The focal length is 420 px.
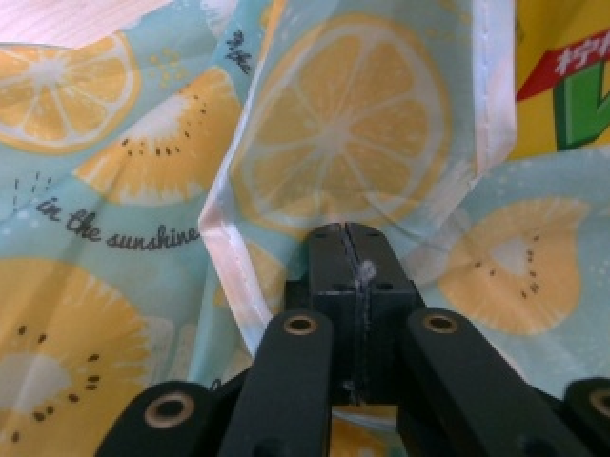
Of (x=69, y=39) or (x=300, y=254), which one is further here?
(x=69, y=39)

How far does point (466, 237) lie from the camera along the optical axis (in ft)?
0.32

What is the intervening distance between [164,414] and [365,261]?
0.05 m

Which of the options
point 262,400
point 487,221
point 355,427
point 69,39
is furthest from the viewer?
point 69,39

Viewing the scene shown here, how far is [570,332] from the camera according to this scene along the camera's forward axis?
118 mm

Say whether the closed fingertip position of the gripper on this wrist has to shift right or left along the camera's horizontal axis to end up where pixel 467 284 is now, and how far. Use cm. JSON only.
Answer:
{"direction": "right", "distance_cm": 2.9}

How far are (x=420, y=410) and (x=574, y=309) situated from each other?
77 millimetres

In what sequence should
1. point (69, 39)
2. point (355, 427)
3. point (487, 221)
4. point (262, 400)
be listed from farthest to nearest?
point (69, 39)
point (487, 221)
point (355, 427)
point (262, 400)

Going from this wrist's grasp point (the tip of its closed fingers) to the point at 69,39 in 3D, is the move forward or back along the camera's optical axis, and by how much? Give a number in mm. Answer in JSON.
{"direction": "forward", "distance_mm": 65}

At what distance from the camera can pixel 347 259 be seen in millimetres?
89

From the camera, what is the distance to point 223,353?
9.3cm

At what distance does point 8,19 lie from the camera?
18.3 cm

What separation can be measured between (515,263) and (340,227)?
0.06 metres

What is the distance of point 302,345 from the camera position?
0.07 metres

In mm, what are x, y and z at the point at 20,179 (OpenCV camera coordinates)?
(-85, -15, 125)

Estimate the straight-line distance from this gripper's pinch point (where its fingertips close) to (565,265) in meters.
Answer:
0.07

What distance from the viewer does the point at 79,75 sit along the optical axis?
0.13m

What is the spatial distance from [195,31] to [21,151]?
0.220 feet

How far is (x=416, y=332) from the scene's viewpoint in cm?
7.0

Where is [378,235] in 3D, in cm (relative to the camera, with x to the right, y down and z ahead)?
(1.7, 0.2, 9.7)

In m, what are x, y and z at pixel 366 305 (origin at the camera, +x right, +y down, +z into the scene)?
(0.012, 0.015, 0.079)

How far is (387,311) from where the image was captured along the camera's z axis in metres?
0.08

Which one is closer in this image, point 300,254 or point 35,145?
point 300,254

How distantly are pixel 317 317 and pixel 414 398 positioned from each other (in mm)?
23

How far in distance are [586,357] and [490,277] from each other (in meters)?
0.04

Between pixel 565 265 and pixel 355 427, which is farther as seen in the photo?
pixel 565 265

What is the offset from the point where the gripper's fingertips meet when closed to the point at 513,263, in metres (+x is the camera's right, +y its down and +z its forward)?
(0.050, 0.003, 0.006)
